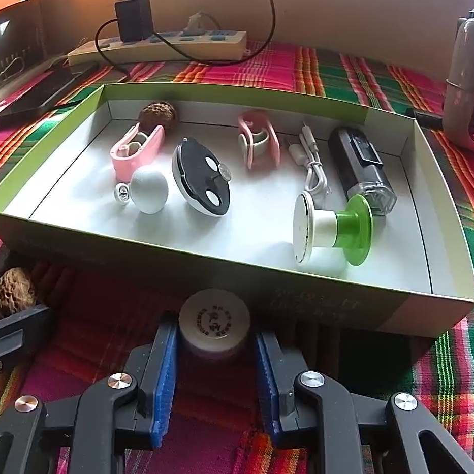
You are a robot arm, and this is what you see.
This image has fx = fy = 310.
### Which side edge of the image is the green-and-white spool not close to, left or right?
left

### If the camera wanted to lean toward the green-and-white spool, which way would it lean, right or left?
right

